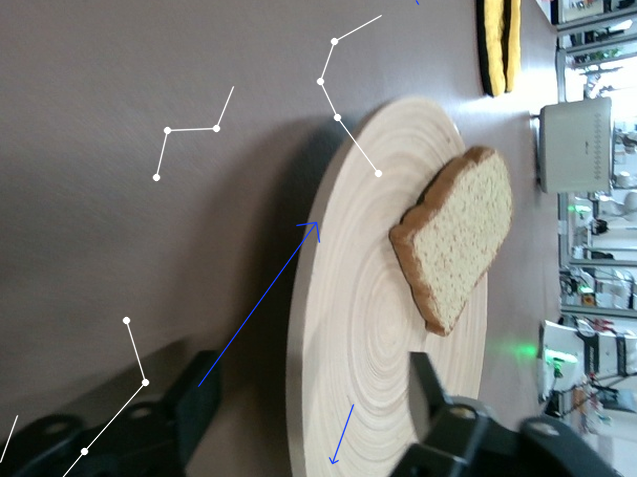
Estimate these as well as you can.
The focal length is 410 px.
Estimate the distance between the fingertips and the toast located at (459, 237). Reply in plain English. It measures 20.6 cm.
